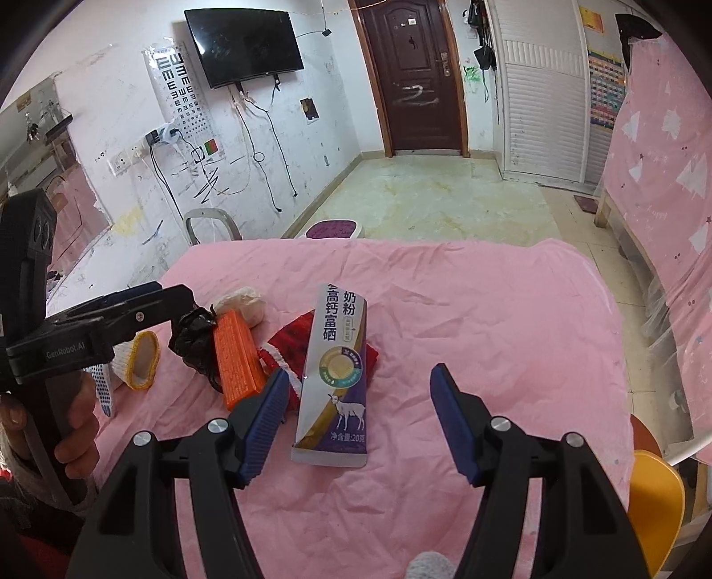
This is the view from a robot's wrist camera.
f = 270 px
* **distance from the point at column 325, row 149 to the milk powder sachet located at column 334, row 379:** 92.6 inches
* **the point at column 387, row 201 range from camera:** 76.6 inches
* **the worktop located at column 445, row 311 range from camera:** 8.2 inches
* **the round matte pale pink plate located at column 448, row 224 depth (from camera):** can't see any round matte pale pink plate
